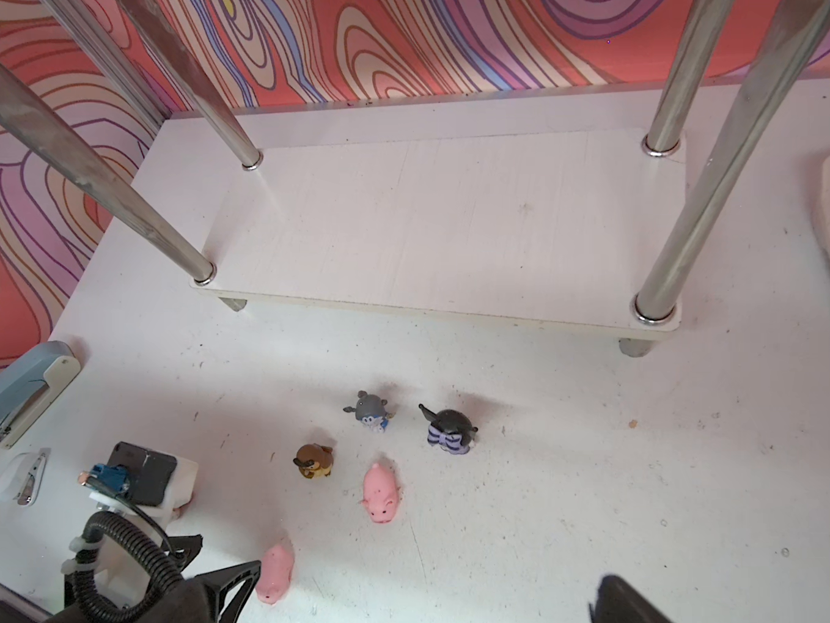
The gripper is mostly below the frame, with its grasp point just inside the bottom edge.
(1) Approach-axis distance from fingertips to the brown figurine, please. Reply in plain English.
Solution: Around 10.2 inches to go.
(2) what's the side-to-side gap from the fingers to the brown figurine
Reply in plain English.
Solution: It's 3.3 inches left.
